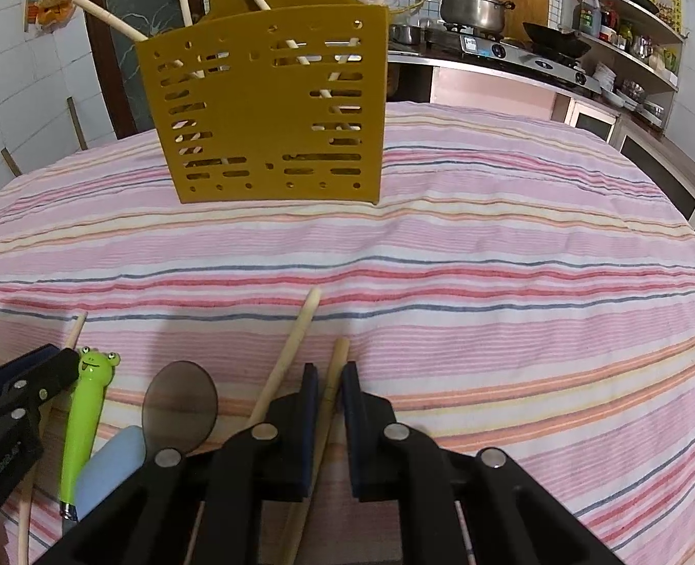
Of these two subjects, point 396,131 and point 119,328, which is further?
point 396,131

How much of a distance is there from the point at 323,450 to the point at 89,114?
1.93 m

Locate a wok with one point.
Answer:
[558,39]

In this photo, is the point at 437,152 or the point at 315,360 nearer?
the point at 315,360

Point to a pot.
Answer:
(476, 6)

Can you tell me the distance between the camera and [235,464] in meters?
0.06

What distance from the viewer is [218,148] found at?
0.18 meters

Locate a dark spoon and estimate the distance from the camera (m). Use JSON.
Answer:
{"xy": [181, 404], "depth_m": 0.110}

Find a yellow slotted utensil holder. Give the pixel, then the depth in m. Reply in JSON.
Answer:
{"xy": [276, 106], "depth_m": 0.162}

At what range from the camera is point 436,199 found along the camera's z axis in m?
0.20

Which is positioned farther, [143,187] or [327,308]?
[143,187]

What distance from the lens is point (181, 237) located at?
181 mm

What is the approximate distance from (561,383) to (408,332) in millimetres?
80

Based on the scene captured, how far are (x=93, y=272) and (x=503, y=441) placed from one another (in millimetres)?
250

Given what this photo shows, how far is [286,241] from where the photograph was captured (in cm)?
17.5

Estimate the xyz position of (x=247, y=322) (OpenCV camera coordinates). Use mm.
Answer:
(-46, 18, 140)

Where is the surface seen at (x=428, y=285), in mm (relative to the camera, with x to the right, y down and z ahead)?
(40, 2, 154)

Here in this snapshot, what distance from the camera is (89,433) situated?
0.10 meters

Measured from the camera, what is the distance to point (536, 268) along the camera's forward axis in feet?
0.53

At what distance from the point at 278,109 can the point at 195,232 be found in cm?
9.3

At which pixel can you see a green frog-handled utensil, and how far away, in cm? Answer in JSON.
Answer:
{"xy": [86, 404], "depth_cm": 10.2}

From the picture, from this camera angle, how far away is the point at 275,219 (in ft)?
0.62
